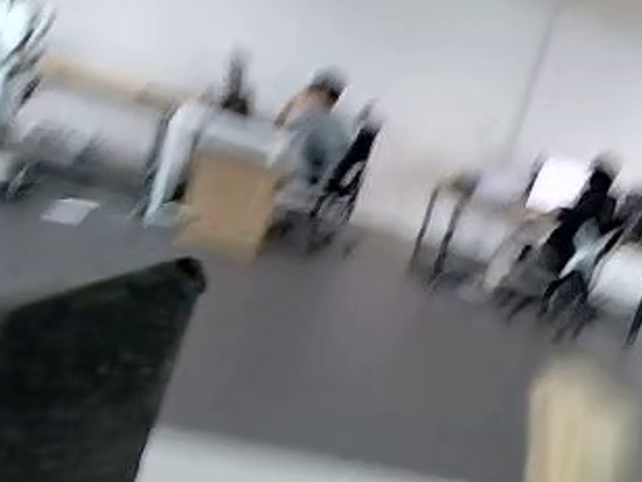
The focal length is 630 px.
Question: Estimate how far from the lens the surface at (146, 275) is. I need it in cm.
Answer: 9.0 cm.

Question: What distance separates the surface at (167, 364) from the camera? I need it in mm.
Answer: Close to 94 mm.

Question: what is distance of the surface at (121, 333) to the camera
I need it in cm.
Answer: It's roughly 8.4 cm from the lens.

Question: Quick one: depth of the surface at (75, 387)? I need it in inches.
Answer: That's 3.0 in.

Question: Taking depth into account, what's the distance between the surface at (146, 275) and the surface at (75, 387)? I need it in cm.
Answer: It's about 1.8 cm.

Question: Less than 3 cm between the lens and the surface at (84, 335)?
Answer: No

